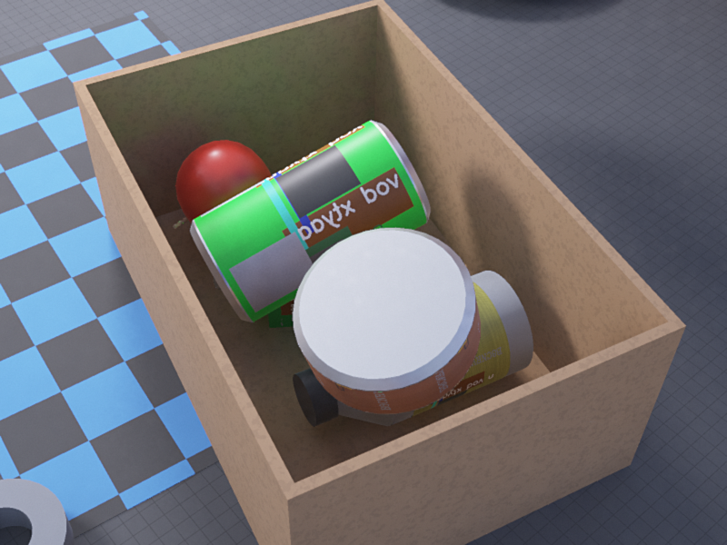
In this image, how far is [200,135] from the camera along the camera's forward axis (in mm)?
638

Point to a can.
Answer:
(307, 217)

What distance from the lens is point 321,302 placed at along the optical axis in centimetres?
46.3

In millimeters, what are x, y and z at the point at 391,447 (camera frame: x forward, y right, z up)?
(414, 11, -72)

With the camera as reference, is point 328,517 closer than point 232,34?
Yes

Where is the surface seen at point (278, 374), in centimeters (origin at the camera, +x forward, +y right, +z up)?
(58.2, -4.9, -5.9)

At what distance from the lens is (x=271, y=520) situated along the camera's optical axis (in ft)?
1.481

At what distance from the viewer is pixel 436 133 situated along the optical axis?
0.618 meters

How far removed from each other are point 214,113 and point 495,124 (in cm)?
18.4

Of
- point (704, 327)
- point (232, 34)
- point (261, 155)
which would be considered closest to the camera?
point (704, 327)

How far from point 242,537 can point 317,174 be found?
0.637 feet

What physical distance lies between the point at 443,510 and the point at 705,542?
5.87 inches

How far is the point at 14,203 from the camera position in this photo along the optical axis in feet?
2.228

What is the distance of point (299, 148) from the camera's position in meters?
0.687

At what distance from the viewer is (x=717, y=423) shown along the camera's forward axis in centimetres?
56.8

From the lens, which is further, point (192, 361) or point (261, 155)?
point (261, 155)

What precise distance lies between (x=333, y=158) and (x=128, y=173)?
0.109m

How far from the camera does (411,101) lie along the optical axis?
636 mm
